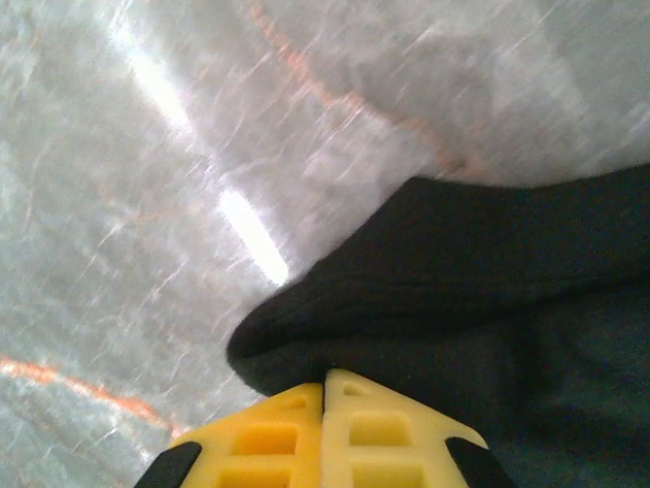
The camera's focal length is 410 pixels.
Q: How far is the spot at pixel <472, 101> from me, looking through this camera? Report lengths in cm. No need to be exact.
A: 8 cm
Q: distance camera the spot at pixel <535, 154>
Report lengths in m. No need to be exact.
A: 0.08 m
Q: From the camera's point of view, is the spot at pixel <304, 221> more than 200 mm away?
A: no
